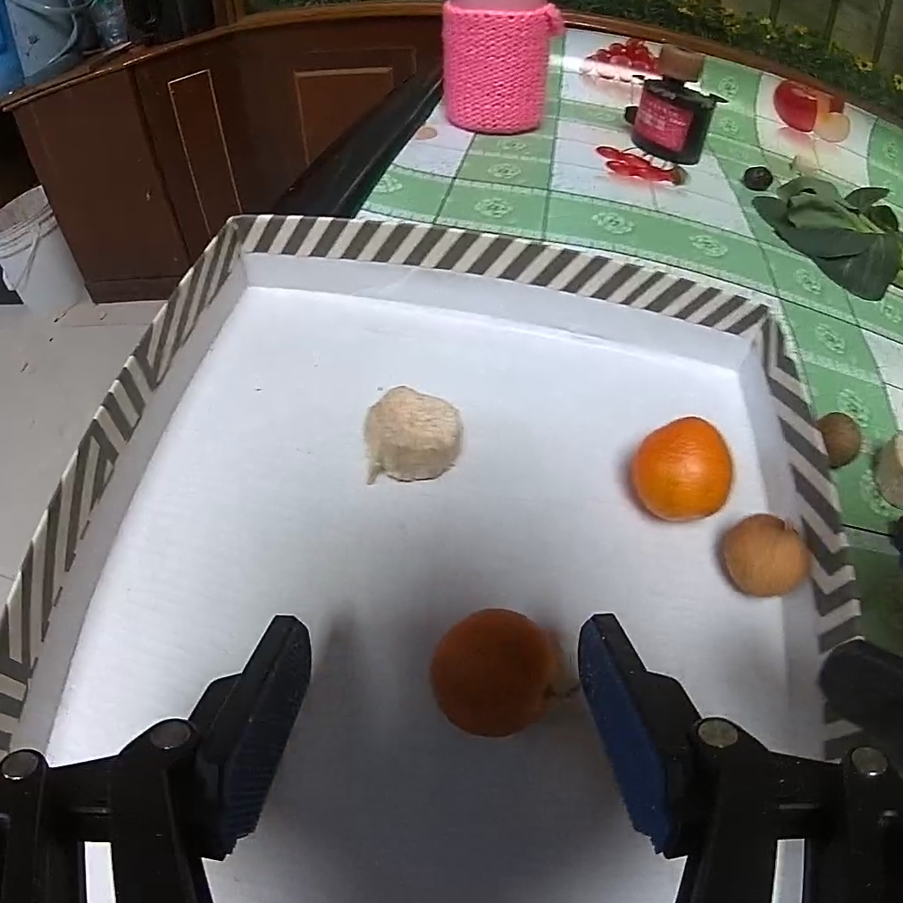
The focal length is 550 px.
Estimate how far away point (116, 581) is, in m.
0.146
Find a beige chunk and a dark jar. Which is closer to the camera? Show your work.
Beige chunk: pixel (413, 431), depth ~ 16.3 cm
Dark jar: pixel (671, 121), depth ~ 31.0 cm
Compare the depths: 16.3 < 31.0
Closer to the camera: beige chunk
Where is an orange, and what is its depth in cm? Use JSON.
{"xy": [681, 472], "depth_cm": 15.4}
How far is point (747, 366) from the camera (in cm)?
20.5
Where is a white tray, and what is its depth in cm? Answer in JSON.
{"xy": [432, 890], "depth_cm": 11.1}
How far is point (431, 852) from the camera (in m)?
0.117
